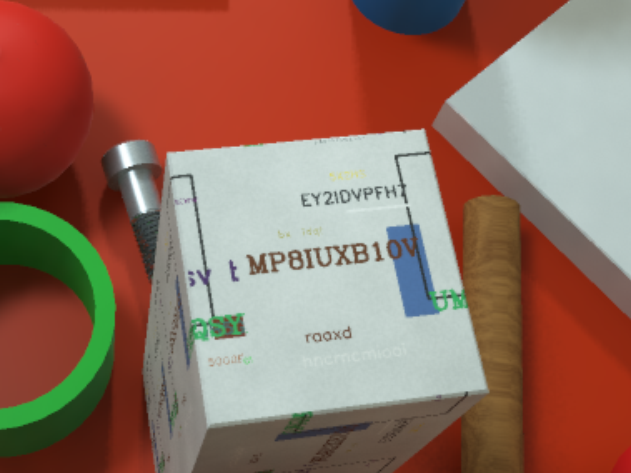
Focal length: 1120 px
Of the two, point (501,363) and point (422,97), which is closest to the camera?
point (501,363)
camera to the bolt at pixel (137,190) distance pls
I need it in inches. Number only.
18.8
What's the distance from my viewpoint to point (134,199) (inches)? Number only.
18.7
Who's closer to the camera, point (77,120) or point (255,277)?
point (255,277)
